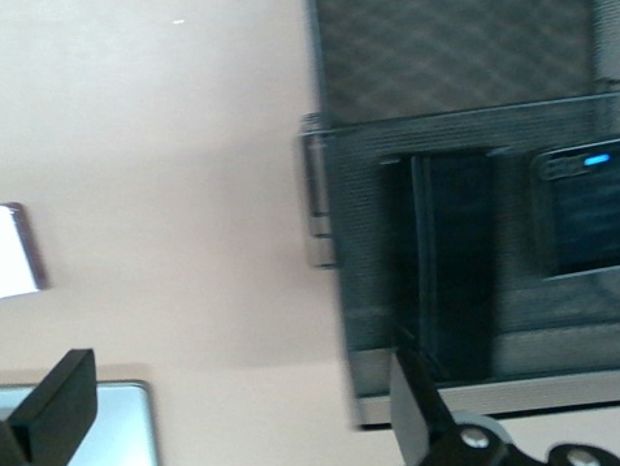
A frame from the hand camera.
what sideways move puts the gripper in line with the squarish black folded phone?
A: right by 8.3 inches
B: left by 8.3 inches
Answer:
A
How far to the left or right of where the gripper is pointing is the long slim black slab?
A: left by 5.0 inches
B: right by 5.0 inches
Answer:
B
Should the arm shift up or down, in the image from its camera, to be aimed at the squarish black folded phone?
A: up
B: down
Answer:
A
